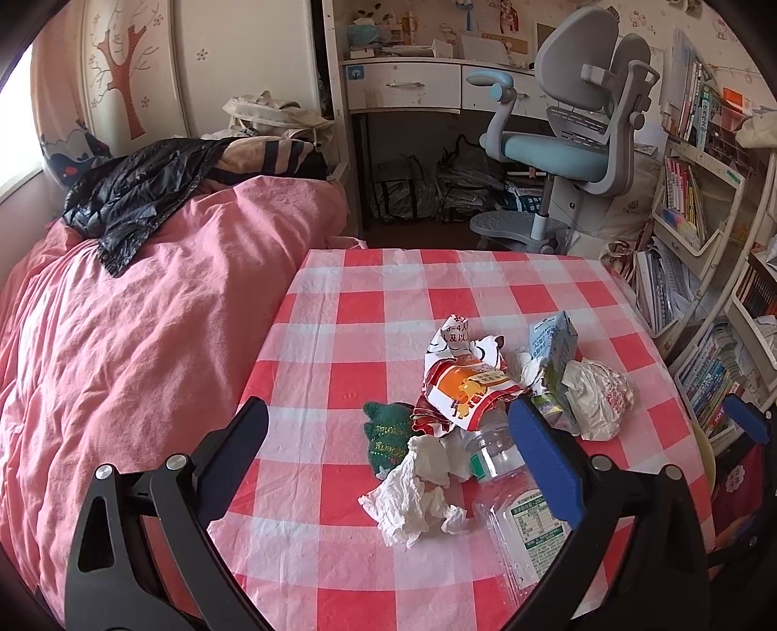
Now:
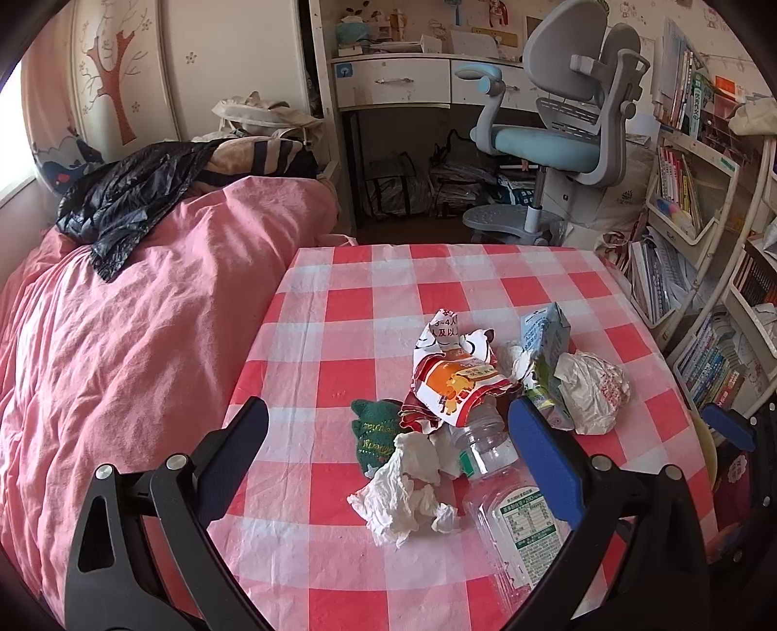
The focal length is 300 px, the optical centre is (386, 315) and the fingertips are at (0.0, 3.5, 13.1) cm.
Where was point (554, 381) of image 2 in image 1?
[562, 387]
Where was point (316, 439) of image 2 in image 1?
[327, 440]
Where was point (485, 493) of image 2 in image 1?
[496, 495]
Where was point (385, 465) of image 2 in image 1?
[398, 467]
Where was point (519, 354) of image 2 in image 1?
[528, 360]
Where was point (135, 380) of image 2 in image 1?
[143, 377]
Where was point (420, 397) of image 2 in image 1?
[431, 401]
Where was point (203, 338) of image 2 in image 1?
[214, 336]
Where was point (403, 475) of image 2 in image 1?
[415, 477]
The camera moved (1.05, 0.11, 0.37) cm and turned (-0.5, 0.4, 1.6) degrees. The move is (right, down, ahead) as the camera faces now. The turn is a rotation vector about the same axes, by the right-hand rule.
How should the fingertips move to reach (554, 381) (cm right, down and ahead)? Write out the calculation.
In image 1: (562, 387)
Lens distortion: too large to triangulate
Estimated depth: about 22.2 cm
Right of the camera: about 14.3 cm
Down from the camera: about 5.6 cm
From the fingertips = (right, down, depth) - fingertips = (14.3, 5.6, 22.2) - (0.0, 3.5, 13.1) = (14.3, 2.1, 9.1) cm
Between the fingers? no
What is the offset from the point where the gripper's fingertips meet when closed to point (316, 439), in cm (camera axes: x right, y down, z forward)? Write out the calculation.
In image 1: (327, 440)
Lens distortion: too large to triangulate
Estimated depth: about 23.6 cm
Right of the camera: about -6.0 cm
Down from the camera: about 10.6 cm
From the fingertips = (right, down, depth) - fingertips = (-6.0, 10.6, 23.6) - (0.0, 3.5, 13.1) = (-6.0, 7.1, 10.5) cm
Between the fingers? no
